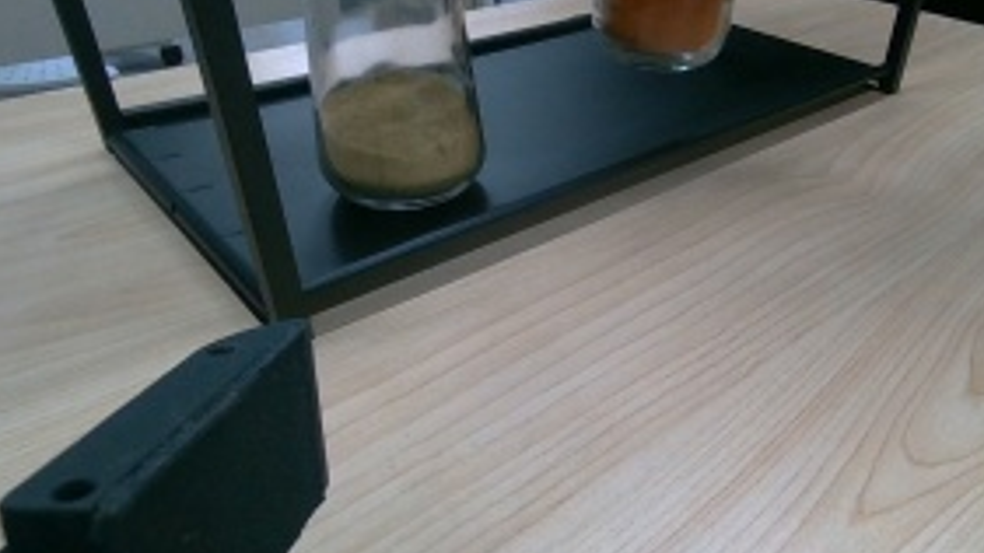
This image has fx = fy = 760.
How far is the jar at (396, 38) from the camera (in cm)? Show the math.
Physical size ≈ 6.1 cm
Endpoints: (308, 50), (464, 30)
Apparent size = √((464 − 308)² + (50 − 30)²) = 157 px
Depth = focal length × physical size / apparent size = 760 × 6.1 / 157 = 29.5 cm
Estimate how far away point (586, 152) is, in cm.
38.3
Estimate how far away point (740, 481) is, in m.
0.22
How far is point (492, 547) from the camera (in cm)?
20.1
